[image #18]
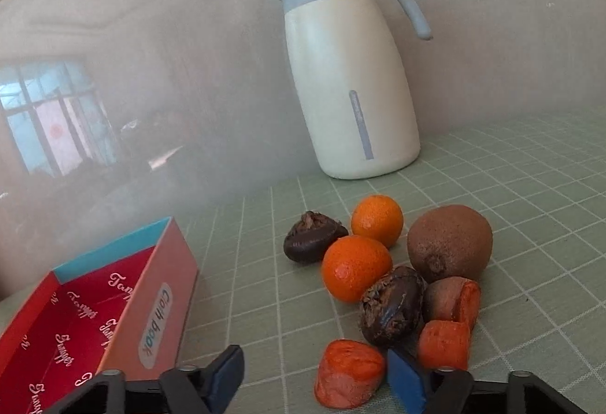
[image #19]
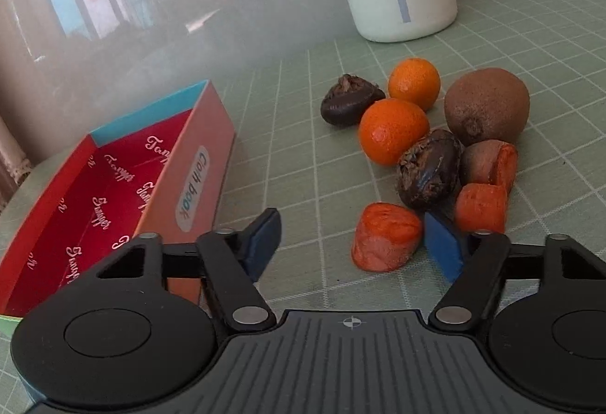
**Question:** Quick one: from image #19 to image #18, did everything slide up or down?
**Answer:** Down

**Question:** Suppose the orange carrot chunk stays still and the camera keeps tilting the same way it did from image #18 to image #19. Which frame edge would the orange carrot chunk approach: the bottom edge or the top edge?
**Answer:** The top edge

